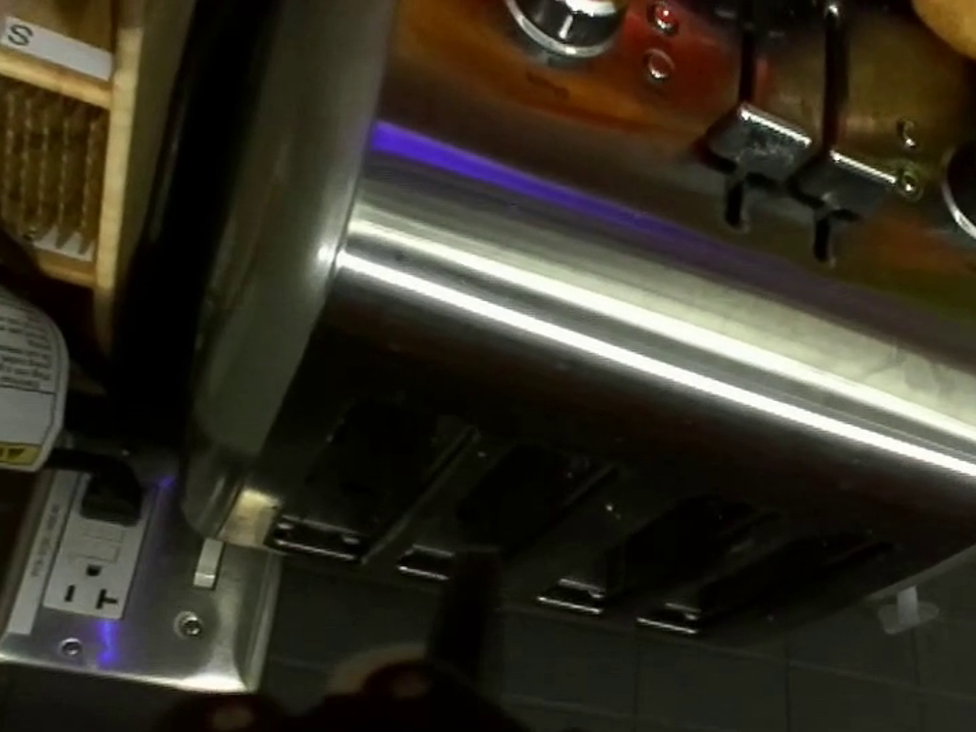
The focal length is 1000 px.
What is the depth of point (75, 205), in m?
0.37
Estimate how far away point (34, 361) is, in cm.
37.4
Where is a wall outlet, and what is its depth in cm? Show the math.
Pixel: (86, 591)
Edges: (81, 614), (104, 522)
Size in pixels = √((104 - 81)² + (614 - 522)²) = 95 px
Actual size ≈ 4.2 cm
Distance = focal length · actual size / size in pixels = 1000 · 4.2 / 95 = 44.2 cm
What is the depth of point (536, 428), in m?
0.31
